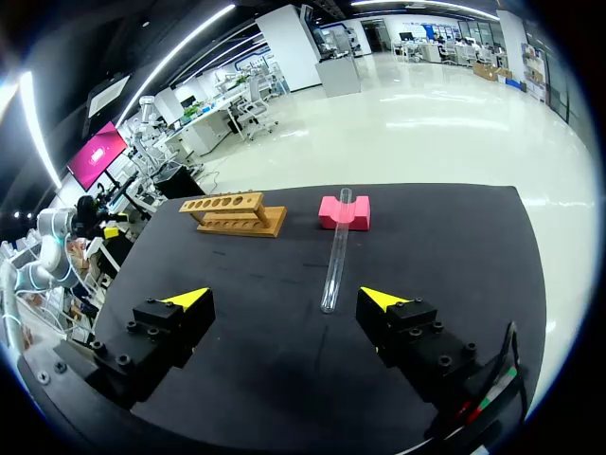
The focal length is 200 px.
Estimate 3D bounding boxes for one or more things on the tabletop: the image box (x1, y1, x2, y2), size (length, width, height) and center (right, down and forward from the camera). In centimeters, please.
- pink block: [319, 196, 370, 230], [7.9, 4.1, 3.7], [7.1, -2.1, 32.7] cm

